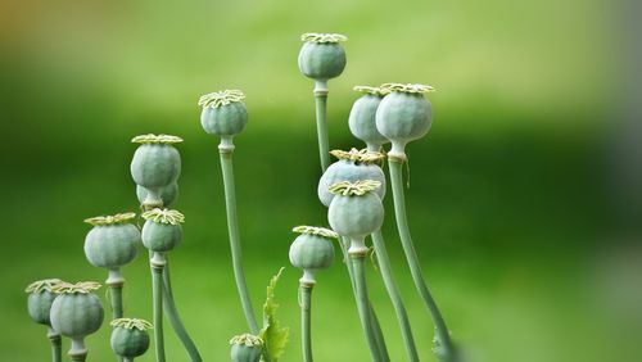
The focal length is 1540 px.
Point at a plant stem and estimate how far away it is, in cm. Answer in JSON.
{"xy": [234, 230], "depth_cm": 104.0}
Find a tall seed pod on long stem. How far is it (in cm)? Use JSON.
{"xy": [227, 126], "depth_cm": 100.1}
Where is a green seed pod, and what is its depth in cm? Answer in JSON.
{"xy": [403, 116], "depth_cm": 93.5}
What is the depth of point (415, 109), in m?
0.938
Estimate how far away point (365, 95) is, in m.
0.996
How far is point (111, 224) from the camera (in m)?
0.987
